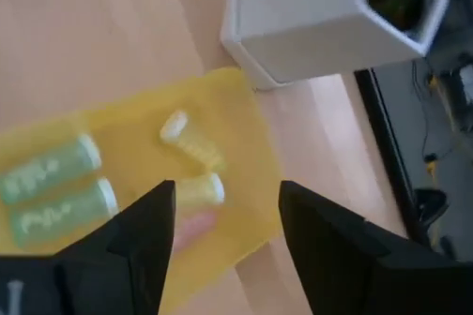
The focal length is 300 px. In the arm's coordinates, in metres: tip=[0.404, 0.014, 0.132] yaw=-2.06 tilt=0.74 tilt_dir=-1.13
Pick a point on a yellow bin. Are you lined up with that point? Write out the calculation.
Yellow bin: at (121, 151)
Spot straight below the gripper: (117, 209)
Gap right in the picture ≈ 0.001 m
Gap up in the picture ≈ 0.047 m
Picture right, in the arm's axes = (cos(yaw), sin(yaw)) = (cos(-2.06), sin(-2.06)) = (-0.470, -0.883)
Picture up, in the arm's axes = (-sin(yaw), cos(yaw)) = (0.883, -0.470)
Move = gap right × picture right + gap up × picture up = 0.001 × (-0.470, -0.883) + 0.047 × (0.883, -0.470) = (0.041, -0.023) m
New position = tip + move = (0.404, 0.014) + (0.041, -0.023) = (0.445, -0.009) m
Length of the move = √(0.041² + (-0.023)²) = 0.047 m
Lined up (within 0.02 m)? 0.047 ≥ 0.02, so no
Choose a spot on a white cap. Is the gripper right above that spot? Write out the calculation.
White cap: at (218, 187)
Spot straight below the gripper: (117, 209)
Gap right in the picture ≈ 0.086 m
Gap up in the picture ≈ 0.020 m
Picture right, in the arm's axes = (cos(yaw), sin(yaw)) = (cos(-2.06), sin(-2.06)) = (-0.470, -0.883)
Picture up, in the arm's axes = (-sin(yaw), cos(yaw)) = (0.883, -0.470)
Move = gap right × picture right + gap up × picture up = 0.086 × (-0.470, -0.883) + 0.020 × (0.883, -0.470) = (-0.023, -0.085) m
New position = tip + move = (0.404, 0.014) + (-0.023, -0.085) = (0.381, -0.071) m
Length of the move = √((-0.023)² + (-0.085)²) = 0.088 m
Lined up (within 0.02 m)? 0.088 ≥ 0.02, so no
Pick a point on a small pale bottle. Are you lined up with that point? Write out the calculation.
Small pale bottle: at (188, 136)
Spot straight below the gripper: (117, 209)
Gap right in the picture ≈ 0.064 m
Gap up in the picture ≈ 0.068 m
Picture right, in the arm's axes = (cos(yaw), sin(yaw)) = (cos(-2.06), sin(-2.06)) = (-0.470, -0.883)
Picture up, in the arm's axes = (-sin(yaw), cos(yaw)) = (0.883, -0.470)
Move = gap right × picture right + gap up × picture up = 0.064 × (-0.470, -0.883) + 0.068 × (0.883, -0.470) = (0.030, -0.088) m
New position = tip + move = (0.404, 0.014) + (0.030, -0.088) = (0.434, -0.074) m
Length of the move = √(0.030² + (-0.088)²) = 0.093 m
Lined up (within 0.02 m)? 0.093 ≥ 0.02, so no
